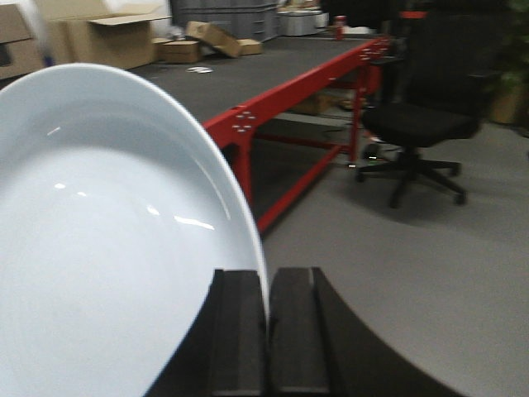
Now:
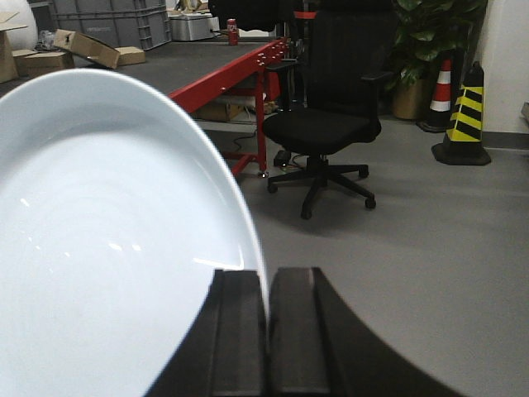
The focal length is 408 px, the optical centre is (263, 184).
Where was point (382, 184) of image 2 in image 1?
[473, 183]
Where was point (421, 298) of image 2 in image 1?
[506, 291]
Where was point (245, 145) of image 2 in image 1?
[335, 137]
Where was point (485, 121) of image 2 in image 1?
out of view
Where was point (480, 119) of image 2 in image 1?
out of view
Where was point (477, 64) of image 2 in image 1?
out of view
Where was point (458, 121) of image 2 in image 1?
out of view
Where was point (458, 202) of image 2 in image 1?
out of view
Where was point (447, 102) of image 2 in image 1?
out of view
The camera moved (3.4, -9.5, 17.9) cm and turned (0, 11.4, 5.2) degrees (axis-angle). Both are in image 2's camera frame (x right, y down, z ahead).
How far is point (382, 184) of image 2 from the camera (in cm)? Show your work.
In image 1: (473, 183)
Lens distortion: small
With the camera's turn undone = (473, 183) rotated by (0, -11.4, -5.2) degrees = (378, 169)
Parallax in y = 169 - 184 = -15 px
Pixels from centre = 169 - 184 = -15 px
Depth = (focal length * move down - pixels from centre * move ahead) / parallax = (408 * (-9.5) - (-15) * 17.9) / (-15) = (-3876 - (-268.5)) / (-15) = -3607.5 / (-15) = 240.5 cm
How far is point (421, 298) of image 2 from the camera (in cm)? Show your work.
In image 1: (506, 291)
Lens distortion: small
With the camera's turn undone = (506, 291) rotated by (0, -11.4, -5.2) degrees = (414, 264)
Parallax in y = 264 - 298 = -34 px
Pixels from centre = 264 - 184 = 80 px
Depth = (focal length * move down - pixels from centre * move ahead) / parallax = (408 * (-9.5) - 80 * 17.9) / (-34) = (-3876 - 1432) / (-34) = -5308 / (-34) = 156.1 cm
